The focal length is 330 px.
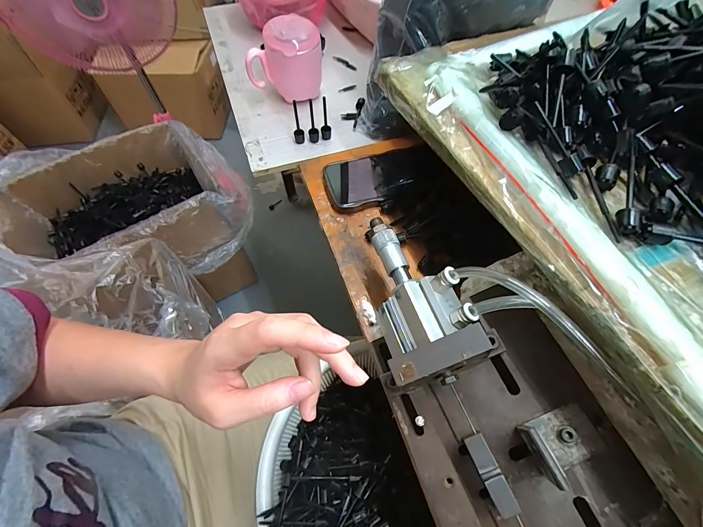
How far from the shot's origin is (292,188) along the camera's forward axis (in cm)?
128.6

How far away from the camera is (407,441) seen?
27.5 centimetres

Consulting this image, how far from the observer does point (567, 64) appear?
25.8cm

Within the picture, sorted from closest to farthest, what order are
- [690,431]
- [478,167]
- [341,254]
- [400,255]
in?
[690,431] < [478,167] < [400,255] < [341,254]

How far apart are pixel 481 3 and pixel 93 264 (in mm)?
765

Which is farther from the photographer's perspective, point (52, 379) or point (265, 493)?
point (265, 493)

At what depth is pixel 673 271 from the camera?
0.22 metres

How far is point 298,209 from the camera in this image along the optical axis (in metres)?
1.32

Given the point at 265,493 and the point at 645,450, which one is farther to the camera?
the point at 265,493

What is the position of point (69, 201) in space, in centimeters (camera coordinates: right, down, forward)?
(-77.6, -17.2, 91.1)

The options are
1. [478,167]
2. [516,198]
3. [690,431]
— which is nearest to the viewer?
[690,431]

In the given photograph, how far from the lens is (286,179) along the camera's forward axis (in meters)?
1.24

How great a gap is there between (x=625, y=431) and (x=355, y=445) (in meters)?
0.33

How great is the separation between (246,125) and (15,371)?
0.41 metres

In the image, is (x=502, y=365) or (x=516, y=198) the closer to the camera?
(x=516, y=198)

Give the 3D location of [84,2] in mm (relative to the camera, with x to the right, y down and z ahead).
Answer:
(-563, -552, 698)

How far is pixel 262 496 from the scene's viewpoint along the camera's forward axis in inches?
16.14

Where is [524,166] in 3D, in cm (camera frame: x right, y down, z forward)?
(12.8, -7.2, 24.3)

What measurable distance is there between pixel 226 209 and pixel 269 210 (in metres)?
0.50

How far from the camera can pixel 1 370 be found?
22.2 cm

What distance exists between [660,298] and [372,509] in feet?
1.27

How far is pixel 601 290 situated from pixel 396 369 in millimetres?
139

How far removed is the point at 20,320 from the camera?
246 mm
